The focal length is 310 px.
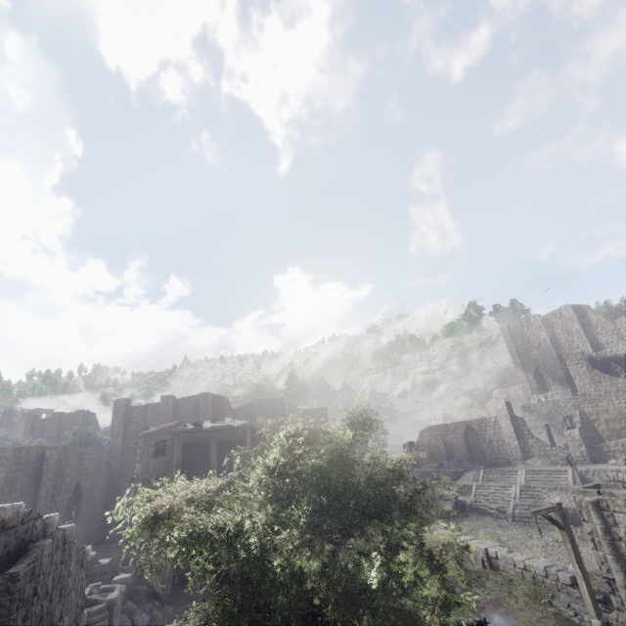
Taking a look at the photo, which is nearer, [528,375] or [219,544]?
[219,544]

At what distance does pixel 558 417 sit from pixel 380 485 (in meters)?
48.7

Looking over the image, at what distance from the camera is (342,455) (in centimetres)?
732

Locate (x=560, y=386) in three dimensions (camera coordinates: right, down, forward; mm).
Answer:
(36713, 10934, 46344)

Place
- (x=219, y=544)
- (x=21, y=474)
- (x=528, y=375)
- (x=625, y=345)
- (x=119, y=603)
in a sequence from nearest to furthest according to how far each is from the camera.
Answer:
(x=219, y=544), (x=119, y=603), (x=21, y=474), (x=625, y=345), (x=528, y=375)

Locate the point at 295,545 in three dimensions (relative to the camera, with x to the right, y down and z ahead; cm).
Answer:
(-34, 459, 619)

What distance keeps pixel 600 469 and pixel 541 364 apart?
27794 millimetres

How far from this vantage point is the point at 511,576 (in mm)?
16703

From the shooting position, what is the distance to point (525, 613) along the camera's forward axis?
44.7 ft

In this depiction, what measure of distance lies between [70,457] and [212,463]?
50.3 ft

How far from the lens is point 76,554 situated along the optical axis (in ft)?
32.0

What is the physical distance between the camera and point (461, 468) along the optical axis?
116 ft

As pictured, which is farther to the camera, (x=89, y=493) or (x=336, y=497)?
(x=89, y=493)

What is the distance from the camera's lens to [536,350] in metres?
49.9

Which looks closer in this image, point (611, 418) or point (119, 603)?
point (119, 603)

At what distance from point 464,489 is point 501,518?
5.82m

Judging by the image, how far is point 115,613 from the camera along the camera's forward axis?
1292cm

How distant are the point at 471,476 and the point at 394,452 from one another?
34.0 m

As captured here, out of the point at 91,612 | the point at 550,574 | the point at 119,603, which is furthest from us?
the point at 550,574

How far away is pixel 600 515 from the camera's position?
12820mm

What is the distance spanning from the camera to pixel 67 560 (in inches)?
359

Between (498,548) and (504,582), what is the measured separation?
70.5 inches

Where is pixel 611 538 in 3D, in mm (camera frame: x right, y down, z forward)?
(11911, 8987, 12477)
